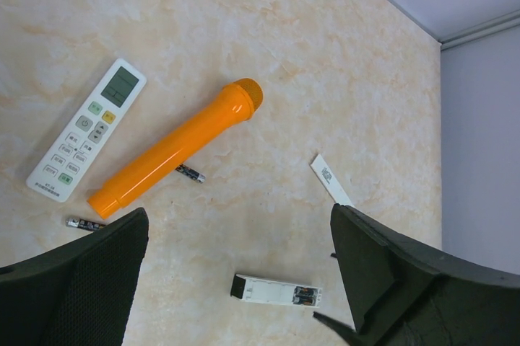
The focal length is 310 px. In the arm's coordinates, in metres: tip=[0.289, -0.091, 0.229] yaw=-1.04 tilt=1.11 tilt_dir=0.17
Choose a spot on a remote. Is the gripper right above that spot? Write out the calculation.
Remote: at (57, 174)
Where the gripper would land: (121, 212)
Error right in the picture ≈ -0.062 m
Error up in the picture ≈ 0.033 m
Picture right, in the arm's axes = (cos(yaw), sin(yaw)) = (cos(-1.04), sin(-1.04)) = (0.506, -0.862)
Picture up, in the arm's axes = (-sin(yaw), cos(yaw)) = (0.862, 0.506)
Move = error right × picture right + error up × picture up = -0.062 × (0.506, -0.862) + 0.033 × (0.862, 0.506) = (-0.003, 0.070) m
Goal = tip + move = (0.289, -0.091) + (-0.003, 0.070) = (0.286, -0.021) m
Length of the move = √((-0.003)² + 0.070²) = 0.070 m
Lined up (within 0.02 m)? 0.070 ≥ 0.02, so no
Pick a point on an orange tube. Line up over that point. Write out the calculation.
Orange tube: at (237, 101)
Where the gripper would land: (121, 212)
Error right in the picture ≈ 0.110 m
Error up in the picture ≈ 0.129 m
Picture right, in the arm's axes = (cos(yaw), sin(yaw)) = (cos(-1.04), sin(-1.04)) = (0.506, -0.862)
Picture up, in the arm's axes = (-sin(yaw), cos(yaw)) = (0.862, 0.506)
Move = error right × picture right + error up × picture up = 0.110 × (0.506, -0.862) + 0.129 × (0.862, 0.506) = (0.167, -0.030) m
Goal = tip + move = (0.289, -0.091) + (0.167, -0.030) = (0.456, -0.121) m
Length of the move = √(0.167² + (-0.030)²) = 0.170 m
Lined up already (within 0.02 m)? 0.170 ≥ 0.02, so no
